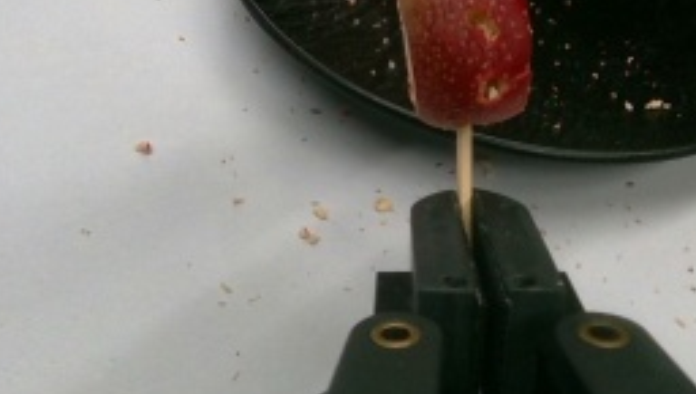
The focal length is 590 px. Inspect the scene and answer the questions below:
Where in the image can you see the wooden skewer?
(466, 161)

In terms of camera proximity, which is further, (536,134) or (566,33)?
(566,33)

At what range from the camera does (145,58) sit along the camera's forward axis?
7.59 inches

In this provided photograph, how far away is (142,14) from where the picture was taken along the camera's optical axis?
20.5 cm

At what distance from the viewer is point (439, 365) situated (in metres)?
0.064

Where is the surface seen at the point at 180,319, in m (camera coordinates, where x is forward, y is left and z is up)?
(0.141, 0.039, -0.029)

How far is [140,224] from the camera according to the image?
0.512 feet

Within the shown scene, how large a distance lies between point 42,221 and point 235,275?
0.051 meters

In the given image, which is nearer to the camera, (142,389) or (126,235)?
(142,389)

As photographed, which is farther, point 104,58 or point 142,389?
point 104,58

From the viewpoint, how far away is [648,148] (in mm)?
151

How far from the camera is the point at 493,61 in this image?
0.078m

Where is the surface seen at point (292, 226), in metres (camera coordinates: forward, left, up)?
(0.157, 0.014, -0.008)

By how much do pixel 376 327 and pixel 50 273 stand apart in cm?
10.5

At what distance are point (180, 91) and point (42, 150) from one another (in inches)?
1.64

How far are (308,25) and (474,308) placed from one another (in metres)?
0.124

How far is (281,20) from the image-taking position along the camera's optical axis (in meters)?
0.174

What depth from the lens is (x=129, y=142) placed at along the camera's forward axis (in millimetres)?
172
